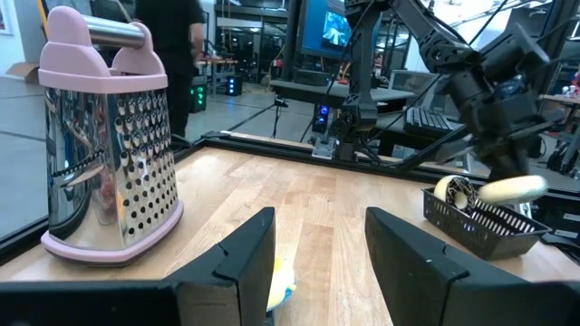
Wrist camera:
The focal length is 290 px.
Query: For alignment with the basket at (486,232), would you move the gripper left or right?
Result: Right.
Query: wrist camera vertical offset from the gripper's centerline to the basket at (486,232)
Result: 18 cm down.
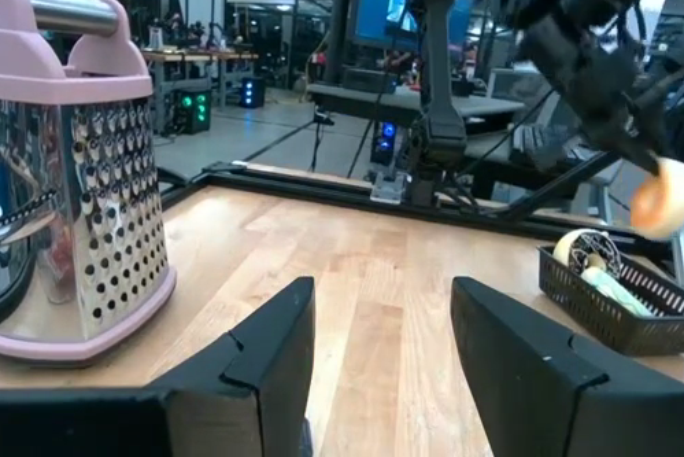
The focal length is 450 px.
Query: For alignment with the basket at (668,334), would you move the gripper left or right?
Result: Right.
Query: wrist camera vertical offset from the gripper's centerline to the basket
Result: 19 cm down.
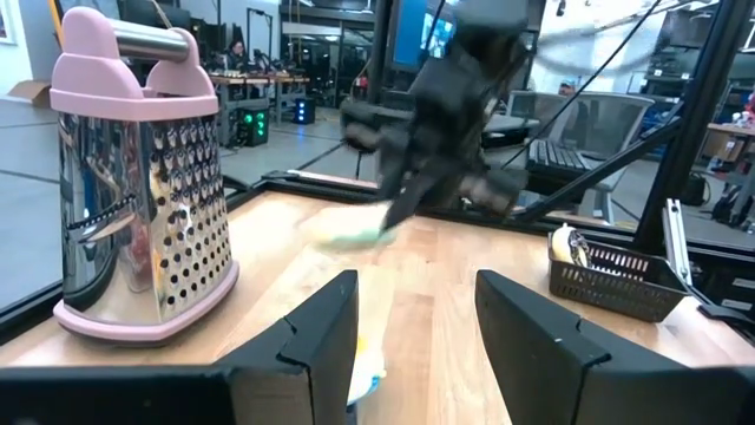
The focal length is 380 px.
Query: For alignment with the basket at (630,283), would you move the gripper left or right?
Result: Right.
Query: wrist camera vertical offset from the gripper's centerline to the basket at (630,283)
Result: 17 cm down.
